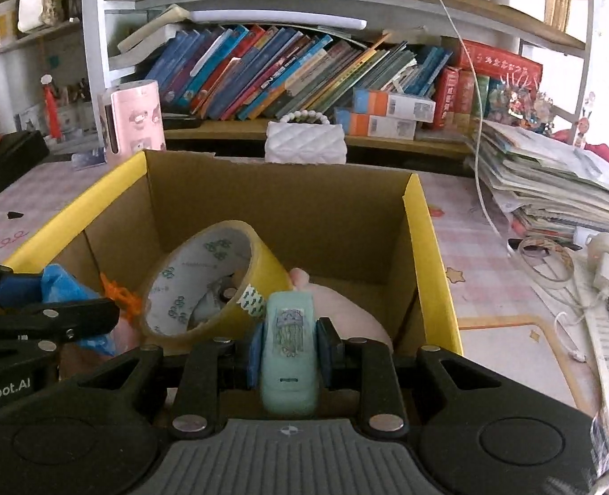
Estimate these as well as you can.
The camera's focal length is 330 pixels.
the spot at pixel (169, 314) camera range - 202 millimetres
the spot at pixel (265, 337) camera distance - 117 millimetres
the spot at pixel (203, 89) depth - 572 millimetres
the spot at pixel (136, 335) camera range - 191 millimetres
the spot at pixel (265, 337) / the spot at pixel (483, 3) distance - 598 millimetres
